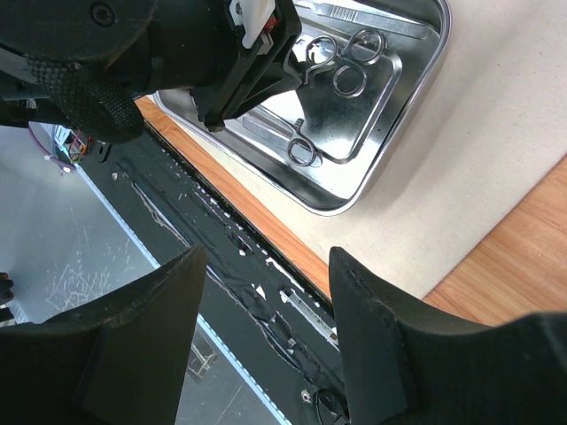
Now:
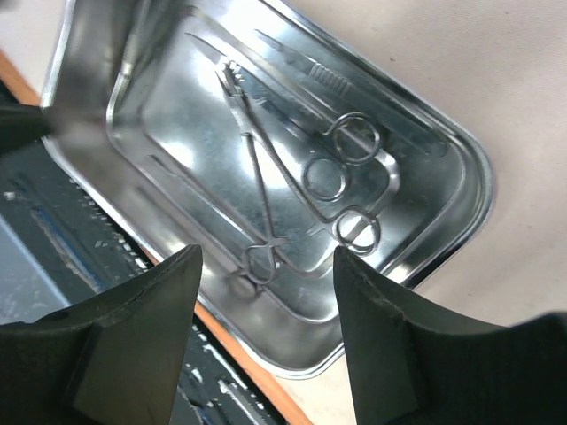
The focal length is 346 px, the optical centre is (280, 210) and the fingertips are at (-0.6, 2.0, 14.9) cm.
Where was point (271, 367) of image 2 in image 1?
[314, 210]
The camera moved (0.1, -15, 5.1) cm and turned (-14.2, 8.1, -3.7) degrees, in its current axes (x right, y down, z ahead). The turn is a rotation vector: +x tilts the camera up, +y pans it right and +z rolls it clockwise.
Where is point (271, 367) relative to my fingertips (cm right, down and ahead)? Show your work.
Match in image 1: (314, 210)
Lens distortion: small
With the camera's turn undone = (314, 210) rotated by (14.2, -8.1, 3.7) degrees = (268, 123)
Disparity in y = 123 - 367 = -244 px
Pixels from centre = 123 - 210 = -87 px
Depth = (focal length * move down - pixels from centre * move ahead) / disparity = (346 * (-15) - (-87) * 5.1) / (-244) = (-5190 - (-443.7)) / (-244) = -4746.3 / (-244) = 19.5 cm
Right of the camera = (x - centre x) * depth / focal length = (271 - 280) * 19.5 / 346 = -0.5 cm
Down from the camera = (y - centre y) * depth / focal length = (367 - 210) * 19.5 / 346 = 8.8 cm
Offset = (right, down, depth) - fingertips = (-0.5, 8.8, 19.5) - (-0.6, 2.0, 14.9) = (0.1, 6.8, 4.6) cm
Between the fingers? no
